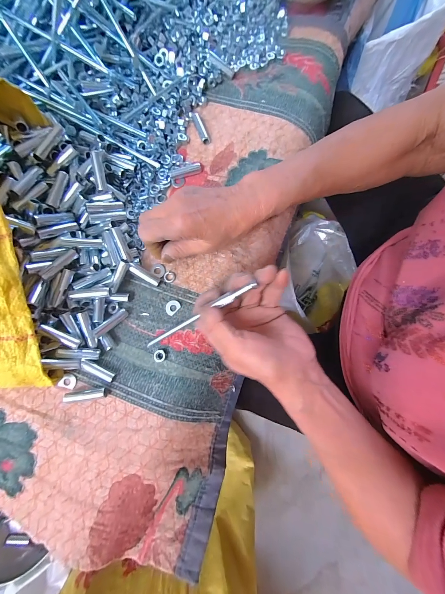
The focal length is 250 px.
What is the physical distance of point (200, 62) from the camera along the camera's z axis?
349mm

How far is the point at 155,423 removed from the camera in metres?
0.27

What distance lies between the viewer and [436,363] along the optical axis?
0.643ft

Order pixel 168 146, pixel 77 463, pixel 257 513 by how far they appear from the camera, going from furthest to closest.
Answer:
pixel 257 513
pixel 168 146
pixel 77 463

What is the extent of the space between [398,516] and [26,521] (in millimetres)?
364

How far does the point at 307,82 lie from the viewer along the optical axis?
0.34 metres

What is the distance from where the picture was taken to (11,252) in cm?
22.4

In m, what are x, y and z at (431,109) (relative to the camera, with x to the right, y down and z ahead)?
(0.205, -0.184, 0.242)

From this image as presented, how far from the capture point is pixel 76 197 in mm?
290

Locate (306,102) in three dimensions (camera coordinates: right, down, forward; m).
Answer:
(0.117, -0.271, 0.345)

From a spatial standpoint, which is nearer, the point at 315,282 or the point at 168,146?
the point at 168,146

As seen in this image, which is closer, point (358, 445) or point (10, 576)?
point (358, 445)

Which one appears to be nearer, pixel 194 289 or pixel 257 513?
pixel 194 289

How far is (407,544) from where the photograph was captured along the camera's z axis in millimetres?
217

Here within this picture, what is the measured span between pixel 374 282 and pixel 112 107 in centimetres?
40.5

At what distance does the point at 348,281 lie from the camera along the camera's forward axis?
0.59 metres

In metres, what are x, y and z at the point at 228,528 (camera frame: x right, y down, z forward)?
(0.013, 0.497, 0.542)

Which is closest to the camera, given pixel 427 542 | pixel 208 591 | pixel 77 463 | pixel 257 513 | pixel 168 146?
pixel 427 542

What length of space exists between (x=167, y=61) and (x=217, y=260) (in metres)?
0.29

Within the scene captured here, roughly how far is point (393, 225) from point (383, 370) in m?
0.33

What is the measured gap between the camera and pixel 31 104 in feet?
0.92

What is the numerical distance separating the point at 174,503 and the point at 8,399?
21.5 cm

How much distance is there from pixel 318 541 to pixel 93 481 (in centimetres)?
71.2
